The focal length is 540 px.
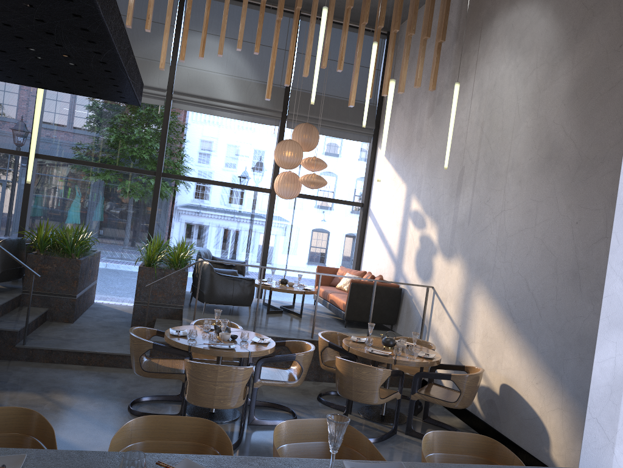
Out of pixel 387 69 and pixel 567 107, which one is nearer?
pixel 567 107

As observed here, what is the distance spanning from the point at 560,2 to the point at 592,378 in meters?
3.69

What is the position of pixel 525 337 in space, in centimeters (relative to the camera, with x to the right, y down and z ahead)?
(211, 102, 531)

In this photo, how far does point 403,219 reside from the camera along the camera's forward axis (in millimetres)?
8668

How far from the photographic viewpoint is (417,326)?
7674 millimetres

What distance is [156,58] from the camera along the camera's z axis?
30.9ft

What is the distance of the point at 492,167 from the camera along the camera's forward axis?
6.31 metres

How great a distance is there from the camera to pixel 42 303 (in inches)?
294

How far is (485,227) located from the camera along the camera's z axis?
20.7 ft

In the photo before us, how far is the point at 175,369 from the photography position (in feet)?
17.0

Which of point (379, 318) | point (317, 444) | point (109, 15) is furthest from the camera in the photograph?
point (379, 318)

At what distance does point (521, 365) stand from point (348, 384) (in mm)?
1729

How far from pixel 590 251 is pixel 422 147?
13.2 ft

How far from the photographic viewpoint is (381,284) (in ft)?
26.8

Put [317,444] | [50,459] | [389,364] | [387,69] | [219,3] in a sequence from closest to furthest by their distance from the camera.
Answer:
1. [50,459]
2. [317,444]
3. [389,364]
4. [387,69]
5. [219,3]

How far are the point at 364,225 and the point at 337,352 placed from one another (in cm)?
423

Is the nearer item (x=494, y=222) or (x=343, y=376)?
(x=343, y=376)

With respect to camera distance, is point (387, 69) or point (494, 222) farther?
point (387, 69)

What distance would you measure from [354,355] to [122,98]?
15.0 feet

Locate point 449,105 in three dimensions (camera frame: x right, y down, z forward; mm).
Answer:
(1948, -1811, 7595)

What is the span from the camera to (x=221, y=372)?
436 cm

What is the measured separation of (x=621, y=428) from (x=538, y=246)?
1.74 m

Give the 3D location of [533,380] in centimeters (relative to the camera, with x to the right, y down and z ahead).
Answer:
(211, 139, 513)
